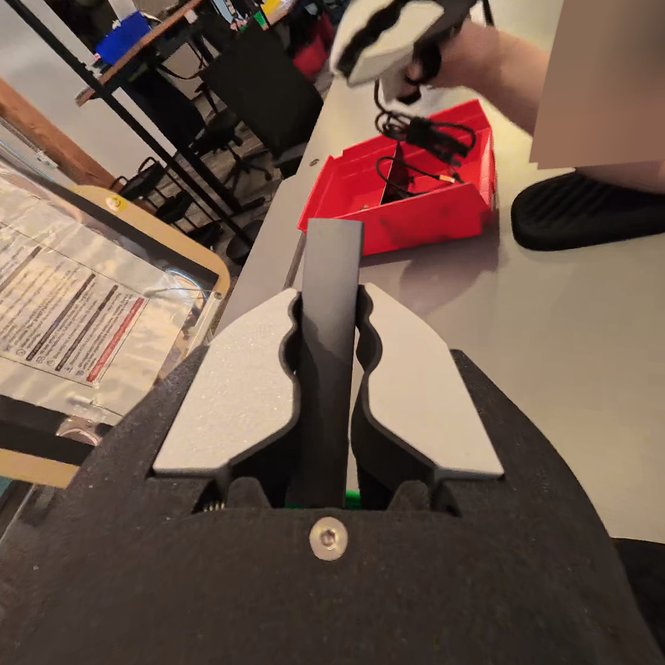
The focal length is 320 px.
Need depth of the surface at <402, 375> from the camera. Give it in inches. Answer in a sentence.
The surface at <402, 375> appears at a camera distance of 3.4in.
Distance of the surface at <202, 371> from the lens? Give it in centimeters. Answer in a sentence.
Along the camera's viewing axis, the surface at <202, 371> is 8.6cm out.
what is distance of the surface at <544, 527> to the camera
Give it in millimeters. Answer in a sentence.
The camera is separated from the surface at <544, 527> by 57mm.
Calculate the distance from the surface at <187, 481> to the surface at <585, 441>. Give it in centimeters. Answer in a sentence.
As the crow flies, the surface at <187, 481> to the surface at <585, 441> is 35.2cm.
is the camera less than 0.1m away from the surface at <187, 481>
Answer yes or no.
yes
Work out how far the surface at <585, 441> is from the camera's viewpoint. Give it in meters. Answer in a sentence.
From the viewpoint of this photo, the surface at <585, 441> is 0.296m away.
